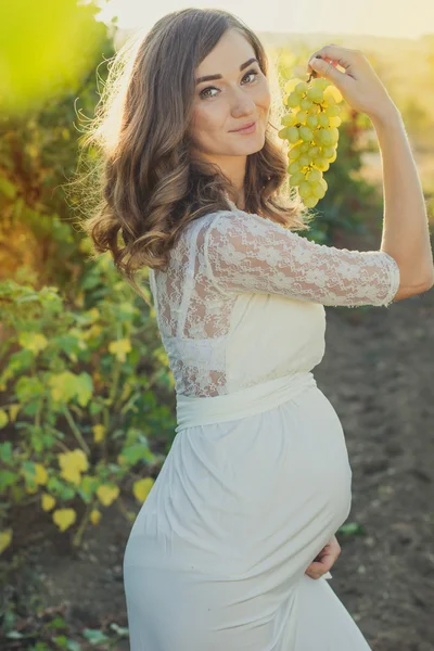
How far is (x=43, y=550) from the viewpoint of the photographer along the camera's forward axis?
364cm

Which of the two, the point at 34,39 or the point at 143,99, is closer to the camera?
the point at 34,39

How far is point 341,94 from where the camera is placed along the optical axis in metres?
1.90

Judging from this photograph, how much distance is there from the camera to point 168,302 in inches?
72.4

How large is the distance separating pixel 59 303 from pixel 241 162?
1.18 m

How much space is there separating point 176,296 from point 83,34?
1888 mm

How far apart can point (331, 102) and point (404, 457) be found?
10.7 feet

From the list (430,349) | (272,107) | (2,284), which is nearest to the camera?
(272,107)

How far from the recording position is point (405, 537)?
4027mm

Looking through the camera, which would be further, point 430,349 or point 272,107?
point 430,349

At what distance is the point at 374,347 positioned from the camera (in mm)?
6547

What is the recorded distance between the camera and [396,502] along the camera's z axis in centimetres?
435

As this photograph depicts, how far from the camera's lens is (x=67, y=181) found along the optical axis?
3961 mm

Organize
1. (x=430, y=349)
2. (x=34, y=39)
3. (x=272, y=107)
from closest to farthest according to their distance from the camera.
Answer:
1. (x=34, y=39)
2. (x=272, y=107)
3. (x=430, y=349)

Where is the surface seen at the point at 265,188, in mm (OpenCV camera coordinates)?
(113, -321, 2172)

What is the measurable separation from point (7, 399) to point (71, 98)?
1.35 metres

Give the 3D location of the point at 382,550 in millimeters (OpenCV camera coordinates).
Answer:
(701, 954, 3936)

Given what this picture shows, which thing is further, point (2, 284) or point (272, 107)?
point (2, 284)

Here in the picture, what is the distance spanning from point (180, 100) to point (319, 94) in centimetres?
27

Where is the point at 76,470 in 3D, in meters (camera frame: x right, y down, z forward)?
(-0.49, 0.51, 3.25)

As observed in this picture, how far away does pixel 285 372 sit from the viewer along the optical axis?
1.84 metres

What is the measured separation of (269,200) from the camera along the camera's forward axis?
2191 millimetres

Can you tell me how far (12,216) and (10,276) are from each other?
0.26 meters
